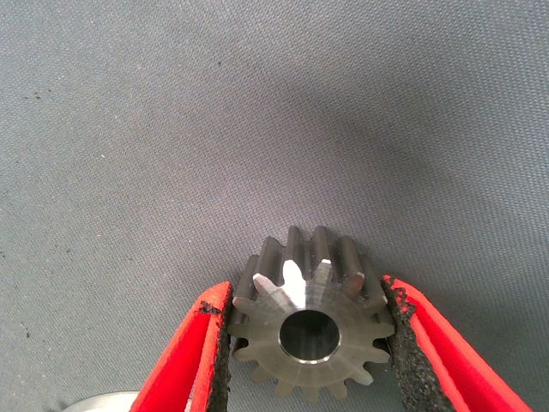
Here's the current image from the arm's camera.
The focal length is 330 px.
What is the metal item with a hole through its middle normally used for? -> It is a gear, normally fitted on a shaft to pass rotation on to another part of a machine.
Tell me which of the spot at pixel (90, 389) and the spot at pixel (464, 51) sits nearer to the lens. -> The spot at pixel (464, 51).
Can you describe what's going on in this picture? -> A metal gear with a round center hole sits between two red gripper fingers with dark, rough-looking tips. Behind it is a plain dark grey woven-looking surface with a few small specks on it. Part of a shiny, curved metallic object shows at the bottom left edge.
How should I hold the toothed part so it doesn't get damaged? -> Grip it evenly from both sides and avoid dropping it or knocking its teeth against anything hard.
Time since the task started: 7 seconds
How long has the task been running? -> The task has been running for 7 seconds.
